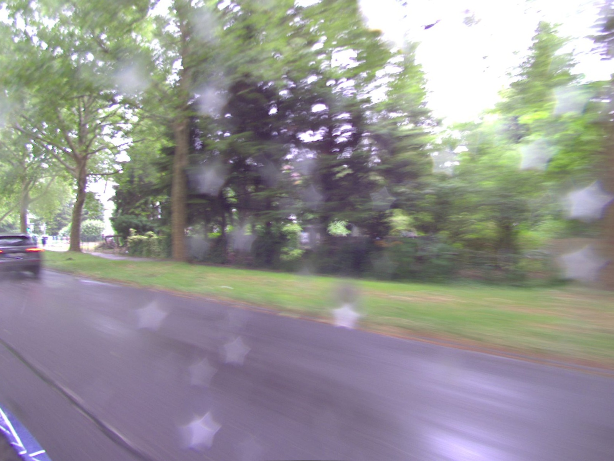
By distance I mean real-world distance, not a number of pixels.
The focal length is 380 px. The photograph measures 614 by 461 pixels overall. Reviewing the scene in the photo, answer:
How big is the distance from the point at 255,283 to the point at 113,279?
19.0 ft

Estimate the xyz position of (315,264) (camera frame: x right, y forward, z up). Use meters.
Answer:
(0.39, 17.94, -1.55)

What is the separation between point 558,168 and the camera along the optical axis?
50.6ft

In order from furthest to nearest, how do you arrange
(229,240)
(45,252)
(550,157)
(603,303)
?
(229,240) → (550,157) → (45,252) → (603,303)

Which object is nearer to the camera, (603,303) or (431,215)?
(603,303)

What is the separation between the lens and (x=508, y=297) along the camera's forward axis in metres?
6.78

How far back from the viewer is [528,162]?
48.9 feet

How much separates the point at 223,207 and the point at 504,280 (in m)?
12.2

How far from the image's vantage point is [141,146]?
31.3 meters

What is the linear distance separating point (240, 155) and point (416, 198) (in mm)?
7718

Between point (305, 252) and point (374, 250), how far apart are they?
155 inches

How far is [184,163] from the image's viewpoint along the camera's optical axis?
1642 centimetres

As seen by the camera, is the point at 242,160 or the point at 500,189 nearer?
the point at 500,189

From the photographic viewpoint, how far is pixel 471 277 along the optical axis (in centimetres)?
1346

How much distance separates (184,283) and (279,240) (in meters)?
9.97

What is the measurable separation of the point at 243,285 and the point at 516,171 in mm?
11948

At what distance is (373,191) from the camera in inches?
663

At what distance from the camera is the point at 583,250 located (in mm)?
11573

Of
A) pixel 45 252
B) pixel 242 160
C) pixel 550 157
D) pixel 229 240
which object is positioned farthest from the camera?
pixel 229 240

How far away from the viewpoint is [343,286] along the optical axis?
8.68 m

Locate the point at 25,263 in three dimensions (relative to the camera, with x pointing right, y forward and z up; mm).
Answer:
(-9219, 12609, -1056)

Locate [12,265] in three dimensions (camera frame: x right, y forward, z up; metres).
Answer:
(-9.48, 12.37, -1.09)

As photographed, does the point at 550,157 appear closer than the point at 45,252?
No
